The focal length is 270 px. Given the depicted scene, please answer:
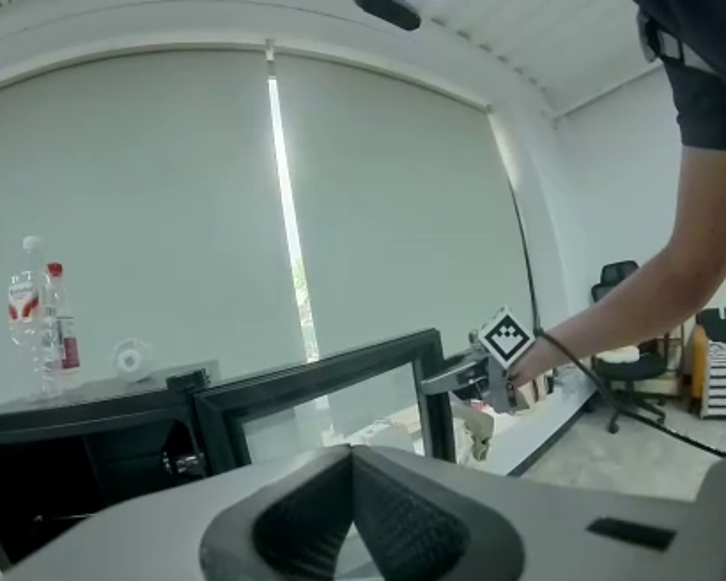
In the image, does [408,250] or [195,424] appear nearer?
[195,424]

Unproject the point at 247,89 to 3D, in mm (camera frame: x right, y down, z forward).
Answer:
(-537, -987, 1075)

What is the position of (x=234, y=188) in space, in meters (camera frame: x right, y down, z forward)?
(-0.514, -0.424, 0.993)

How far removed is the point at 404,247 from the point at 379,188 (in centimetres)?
31.9

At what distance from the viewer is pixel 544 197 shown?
1.759 meters

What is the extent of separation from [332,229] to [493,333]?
905mm

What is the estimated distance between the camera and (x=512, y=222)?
1.823 metres

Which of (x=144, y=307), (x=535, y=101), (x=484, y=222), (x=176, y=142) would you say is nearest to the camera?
(x=144, y=307)

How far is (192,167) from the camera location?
925mm

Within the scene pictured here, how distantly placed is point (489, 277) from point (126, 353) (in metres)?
1.728

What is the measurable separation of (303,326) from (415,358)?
0.696 m

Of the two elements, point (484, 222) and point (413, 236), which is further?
point (484, 222)

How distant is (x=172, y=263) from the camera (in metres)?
0.849

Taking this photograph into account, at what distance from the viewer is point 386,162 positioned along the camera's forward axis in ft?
4.471

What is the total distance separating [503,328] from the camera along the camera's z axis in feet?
1.251

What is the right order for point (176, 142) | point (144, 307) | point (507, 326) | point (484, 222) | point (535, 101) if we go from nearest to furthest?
point (507, 326), point (144, 307), point (176, 142), point (484, 222), point (535, 101)

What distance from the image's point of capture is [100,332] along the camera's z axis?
2.264 ft

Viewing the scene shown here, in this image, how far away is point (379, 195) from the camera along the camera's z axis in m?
1.304

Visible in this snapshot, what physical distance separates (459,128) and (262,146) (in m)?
1.387

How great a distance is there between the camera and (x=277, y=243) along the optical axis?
3.416 ft

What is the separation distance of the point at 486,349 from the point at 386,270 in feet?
2.915

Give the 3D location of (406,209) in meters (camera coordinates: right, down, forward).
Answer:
(0.225, -0.418, 1.365)
